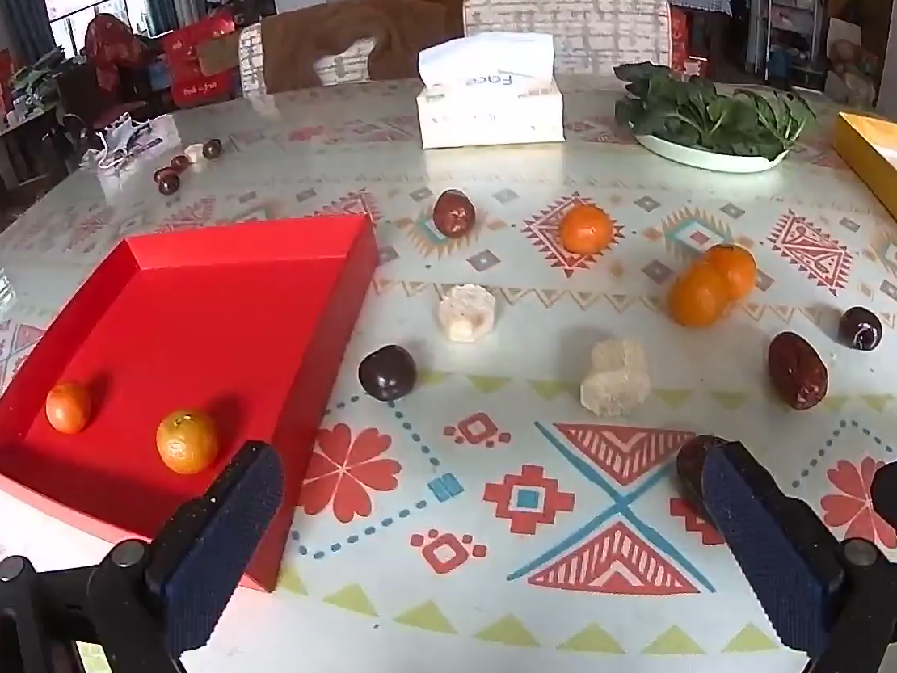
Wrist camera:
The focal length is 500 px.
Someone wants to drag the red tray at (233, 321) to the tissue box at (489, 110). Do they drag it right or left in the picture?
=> Right.
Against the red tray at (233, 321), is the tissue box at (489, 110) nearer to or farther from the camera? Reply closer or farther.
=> Farther.
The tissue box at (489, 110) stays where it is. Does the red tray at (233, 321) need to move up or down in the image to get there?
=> Up.
